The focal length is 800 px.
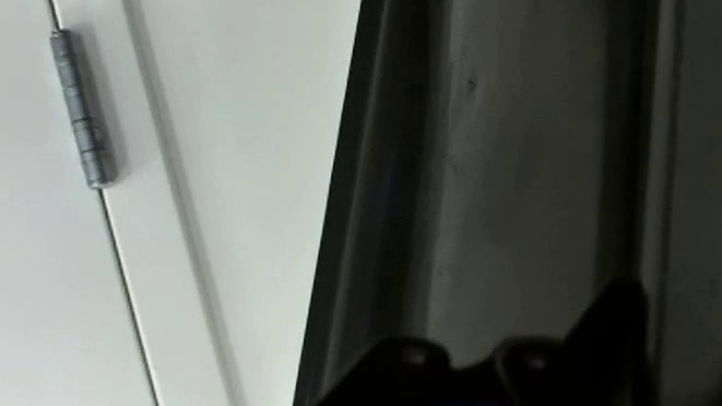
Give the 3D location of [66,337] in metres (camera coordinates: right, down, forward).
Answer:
(-0.220, 0.103, 0.647)

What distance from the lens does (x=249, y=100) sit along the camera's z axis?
71.1 centimetres

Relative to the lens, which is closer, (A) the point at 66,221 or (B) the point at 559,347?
(B) the point at 559,347

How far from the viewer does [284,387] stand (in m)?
0.668

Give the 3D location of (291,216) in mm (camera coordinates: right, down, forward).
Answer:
(-57, 12, 698)

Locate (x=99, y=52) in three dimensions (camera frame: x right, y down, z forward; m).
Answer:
(-0.206, -0.120, 0.693)

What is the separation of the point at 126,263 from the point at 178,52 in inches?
7.13

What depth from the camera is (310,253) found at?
69.3 centimetres

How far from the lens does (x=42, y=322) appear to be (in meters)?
0.646

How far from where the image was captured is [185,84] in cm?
70.3

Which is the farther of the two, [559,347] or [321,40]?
[321,40]

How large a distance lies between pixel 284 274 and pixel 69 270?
16.1cm

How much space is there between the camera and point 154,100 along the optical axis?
2.279 feet

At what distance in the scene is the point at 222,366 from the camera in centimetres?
65.8

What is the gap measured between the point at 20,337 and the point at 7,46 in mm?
227

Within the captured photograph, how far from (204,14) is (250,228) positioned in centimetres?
18.8

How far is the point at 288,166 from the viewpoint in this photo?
705 mm

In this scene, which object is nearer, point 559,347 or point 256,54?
point 559,347

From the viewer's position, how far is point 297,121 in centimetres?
71.4

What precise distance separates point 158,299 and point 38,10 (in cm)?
24.9

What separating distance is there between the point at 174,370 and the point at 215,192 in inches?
5.77
